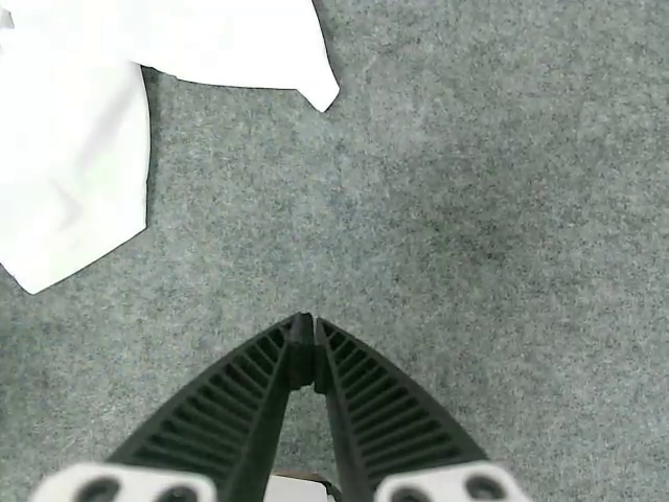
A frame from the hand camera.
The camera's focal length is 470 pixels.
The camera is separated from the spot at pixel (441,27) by 287 millimetres.
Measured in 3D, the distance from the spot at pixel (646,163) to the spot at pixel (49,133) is 349 millimetres.
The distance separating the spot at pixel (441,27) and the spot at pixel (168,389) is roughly 263 millimetres.
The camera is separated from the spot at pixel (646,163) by 290 millimetres.
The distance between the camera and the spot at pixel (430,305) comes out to 271 millimetres.
